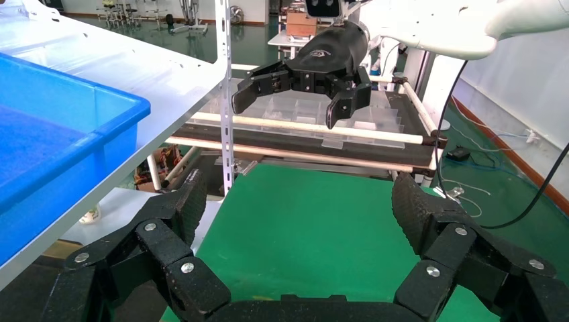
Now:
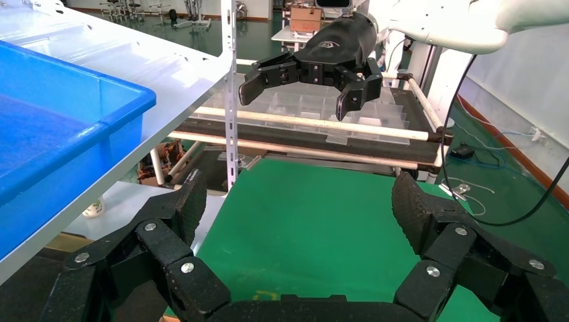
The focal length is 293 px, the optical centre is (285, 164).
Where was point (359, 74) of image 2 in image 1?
[349, 82]
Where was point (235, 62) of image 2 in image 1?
[230, 68]
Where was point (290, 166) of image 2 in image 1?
[286, 170]
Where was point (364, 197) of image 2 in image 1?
[359, 201]
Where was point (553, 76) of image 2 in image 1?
[546, 78]
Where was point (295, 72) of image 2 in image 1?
[287, 81]
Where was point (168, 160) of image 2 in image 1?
[165, 165]
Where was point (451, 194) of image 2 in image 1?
[445, 197]
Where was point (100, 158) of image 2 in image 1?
[95, 167]
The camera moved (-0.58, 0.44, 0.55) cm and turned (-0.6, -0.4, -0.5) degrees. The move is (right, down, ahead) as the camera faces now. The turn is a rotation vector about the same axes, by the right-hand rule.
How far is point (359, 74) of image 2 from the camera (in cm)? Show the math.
In image 1: (349, 82)
Lens distortion: small
Without the rotation = (349, 82) rotated by (0.6, 0.4, 0.5) degrees = (352, 79)
Parallax in x = 352 - 359 = -7 px, too small to triangulate
Estimated depth ~ 33.1 cm
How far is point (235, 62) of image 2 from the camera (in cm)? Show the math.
In image 1: (230, 68)
Lens distortion: small
Without the rotation = (230, 68) rotated by (0.6, 0.4, 0.5) degrees = (233, 64)
Parallax in x = 233 - 235 = -2 px, too small to triangulate
Estimated depth ~ 59.8 cm
